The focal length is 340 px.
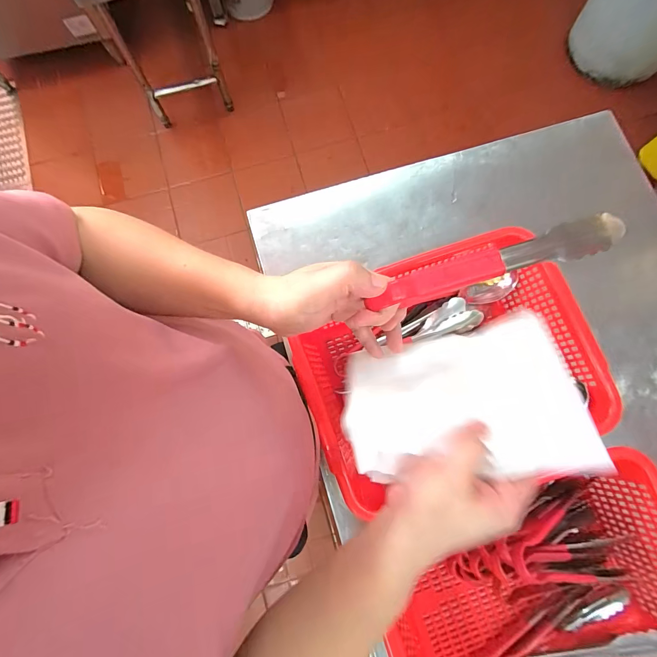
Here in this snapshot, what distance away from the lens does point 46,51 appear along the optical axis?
1810 millimetres

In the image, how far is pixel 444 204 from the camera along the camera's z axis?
0.705 meters

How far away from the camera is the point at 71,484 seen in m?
0.166

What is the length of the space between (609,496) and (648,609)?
189mm

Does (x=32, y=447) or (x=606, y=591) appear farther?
(x=606, y=591)

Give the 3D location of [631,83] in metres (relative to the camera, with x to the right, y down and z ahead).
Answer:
(1.515, -1.226, 1.707)

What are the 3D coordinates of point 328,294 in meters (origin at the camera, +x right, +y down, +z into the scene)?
(0.000, -0.024, 0.240)

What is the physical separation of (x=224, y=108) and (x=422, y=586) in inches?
81.61

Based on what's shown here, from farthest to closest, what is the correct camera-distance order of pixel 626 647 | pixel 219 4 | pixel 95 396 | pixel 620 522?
pixel 219 4 > pixel 620 522 > pixel 626 647 > pixel 95 396

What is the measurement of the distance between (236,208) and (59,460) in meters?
1.711

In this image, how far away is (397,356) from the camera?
1.093 feet

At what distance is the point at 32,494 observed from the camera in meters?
0.149

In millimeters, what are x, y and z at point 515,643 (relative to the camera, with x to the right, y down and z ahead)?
(289, 487, 527)

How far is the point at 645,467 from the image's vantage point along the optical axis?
1.530 ft

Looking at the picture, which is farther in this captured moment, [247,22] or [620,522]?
[247,22]

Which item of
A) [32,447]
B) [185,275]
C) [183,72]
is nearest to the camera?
[32,447]

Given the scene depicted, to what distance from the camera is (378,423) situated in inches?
12.24

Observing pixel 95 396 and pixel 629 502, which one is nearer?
pixel 95 396

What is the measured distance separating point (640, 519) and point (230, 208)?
177.0 centimetres

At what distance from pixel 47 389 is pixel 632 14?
2.380m

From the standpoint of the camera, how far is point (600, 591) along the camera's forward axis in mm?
545

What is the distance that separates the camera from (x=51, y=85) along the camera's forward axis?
1958mm

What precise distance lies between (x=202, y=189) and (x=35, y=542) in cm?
182.7
